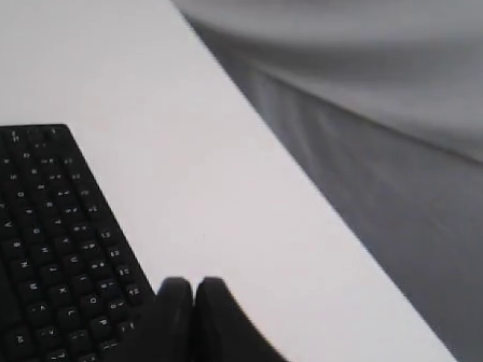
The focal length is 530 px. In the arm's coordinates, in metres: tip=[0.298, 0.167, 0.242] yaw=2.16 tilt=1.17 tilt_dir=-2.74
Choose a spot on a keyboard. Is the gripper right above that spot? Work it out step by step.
Keyboard: pixel (26, 238)
Spot straight below the gripper: below the picture
Error right in the picture ≈ -0.023 m
Error up in the picture ≈ 0.205 m
Picture right, in the arm's axes = (cos(yaw), sin(yaw)) = (cos(2.16), sin(2.16)) = (-0.556, 0.831)
Picture up, in the arm's axes = (-sin(yaw), cos(yaw)) = (-0.831, -0.556)
Move = error right · picture right + error up · picture up = -0.023 · (-0.556, 0.831) + 0.205 · (-0.831, -0.556) = (-0.158, -0.133) m
New position = tip + move = (0.298, 0.167) + (-0.158, -0.133) = (0.140, 0.034) m
Length of the move = √((-0.158)² + (-0.133)²) = 0.207 m
Lined up (within 0.02 m)? 0.207 ≥ 0.02, so no
